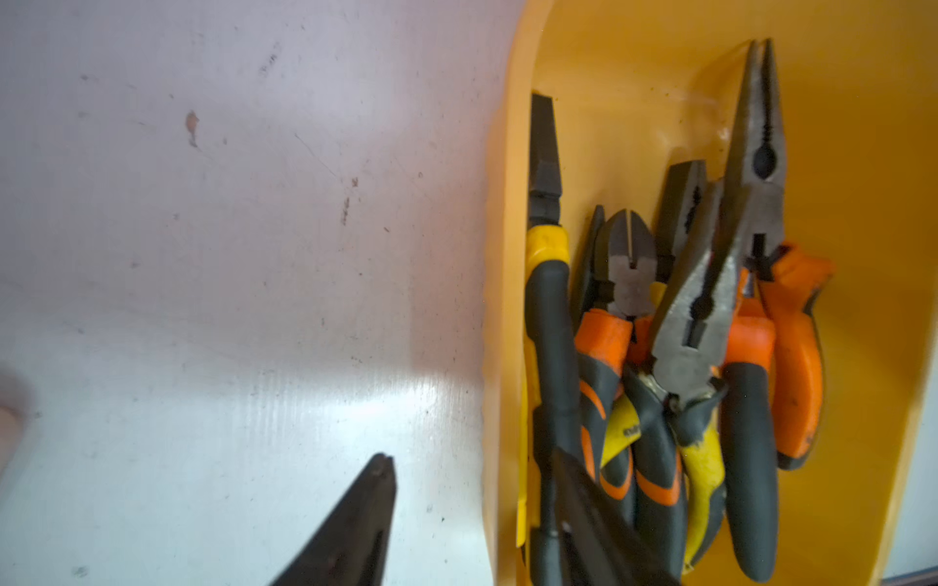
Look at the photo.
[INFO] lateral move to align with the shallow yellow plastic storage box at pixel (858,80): 14.4 centimeters to the right
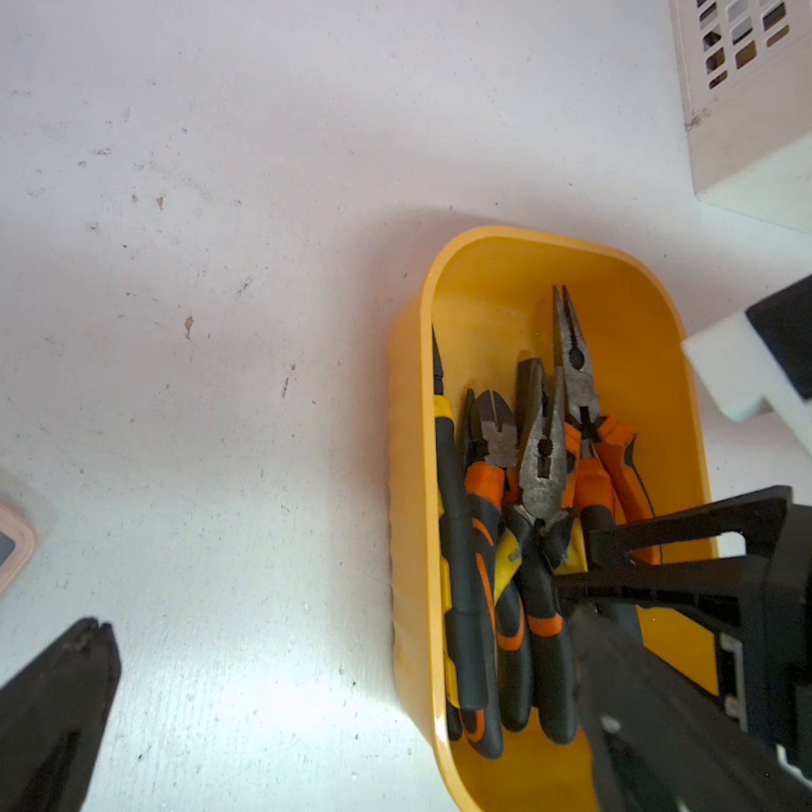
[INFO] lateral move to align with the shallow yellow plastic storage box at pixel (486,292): 9.0 centimeters to the right
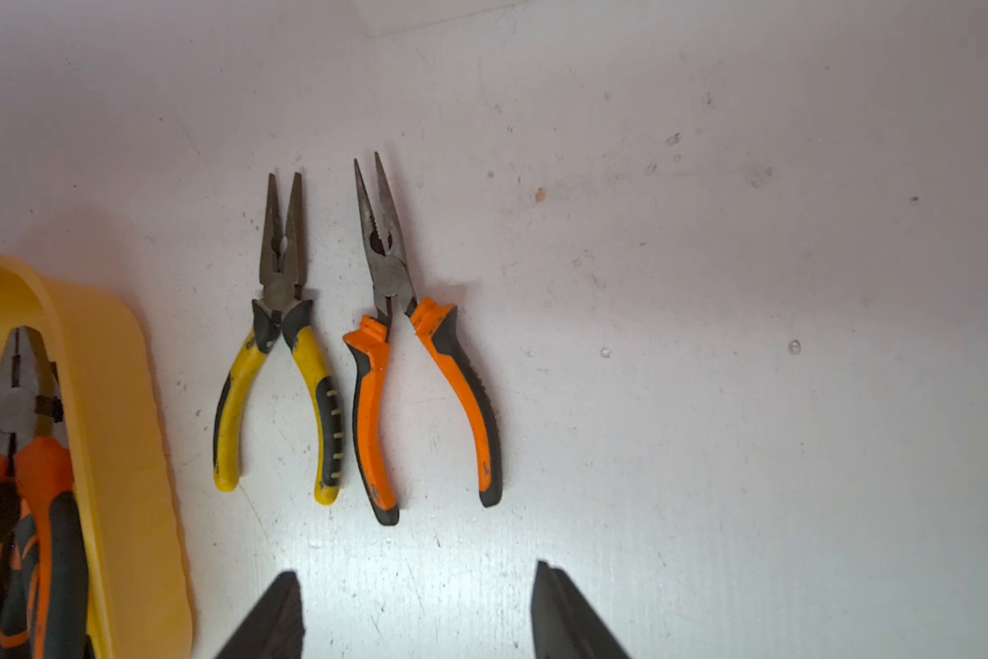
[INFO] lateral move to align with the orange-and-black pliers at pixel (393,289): 2.0 centimeters to the left
